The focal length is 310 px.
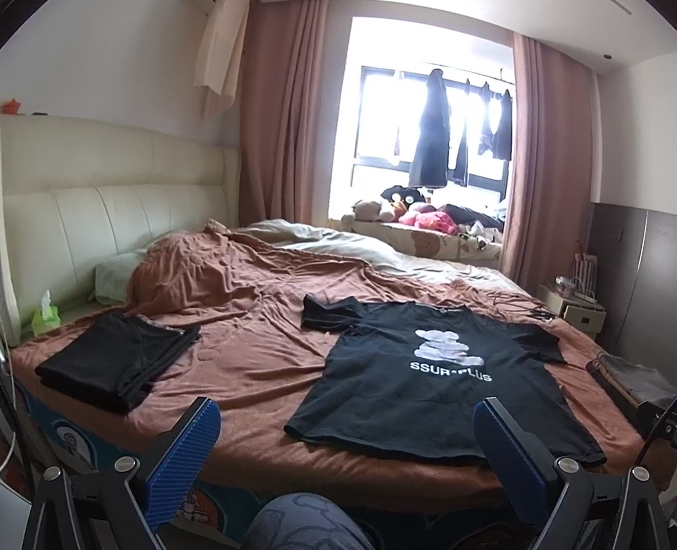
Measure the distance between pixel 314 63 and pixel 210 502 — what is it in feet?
7.511

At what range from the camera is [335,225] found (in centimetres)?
203.6

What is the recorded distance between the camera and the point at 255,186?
1.913m

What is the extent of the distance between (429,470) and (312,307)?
625 mm

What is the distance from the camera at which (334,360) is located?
613 millimetres

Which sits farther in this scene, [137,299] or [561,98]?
[561,98]

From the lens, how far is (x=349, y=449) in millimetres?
359

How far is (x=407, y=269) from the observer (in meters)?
1.582

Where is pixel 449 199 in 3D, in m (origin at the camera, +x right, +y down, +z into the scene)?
(0.913, -0.645, 2.371)

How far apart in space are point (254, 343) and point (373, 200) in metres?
1.570

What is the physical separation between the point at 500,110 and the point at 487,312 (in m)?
1.948

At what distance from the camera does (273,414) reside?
0.440m

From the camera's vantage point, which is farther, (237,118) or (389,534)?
(237,118)

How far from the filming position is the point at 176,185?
127.3 cm

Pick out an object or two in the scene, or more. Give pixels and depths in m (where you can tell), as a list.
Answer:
- tissue box (45, 318)
- black T-shirt (436, 387): 0.554 m
- brown bedspread (253, 343): 0.681 m

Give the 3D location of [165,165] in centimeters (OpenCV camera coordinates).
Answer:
(-78.0, -52.1, 116.8)

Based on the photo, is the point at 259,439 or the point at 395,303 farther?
the point at 395,303

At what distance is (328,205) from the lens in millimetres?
2014
